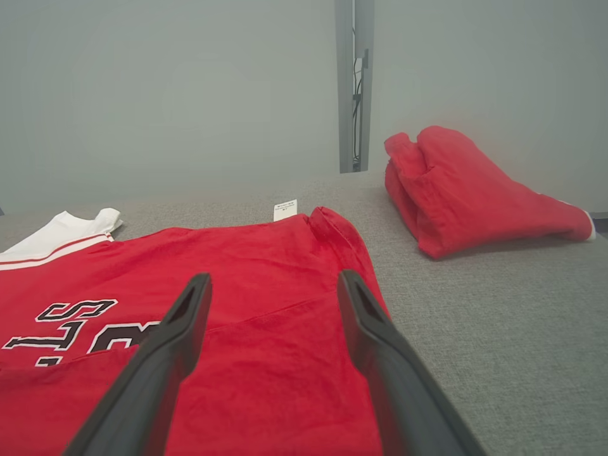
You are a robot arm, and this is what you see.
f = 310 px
### What distance is the garment at [220, 278] from the camera at? Roughly is fine.
27 cm

### Quick one: the spot at [287, 341] nearer the lens than the spot at [185, 26]? (yes/no)
Yes

### The spot at [319, 172] is how far from the camera? Roughly is fine.
78 cm

### depth of the spot at [479, 142]
Roughly is fine.
77 cm

### Say whether the spot at [12, 15] is located less than 100 cm from the camera that shot this. (yes/no)
Yes

### Can you tell if the spot at [246, 369] is more than 40 cm away from the camera? (yes/no)
No

### Tell me how far it is between the spot at [12, 15] and the garment at [220, 278]. Roughly is fine.
77 cm

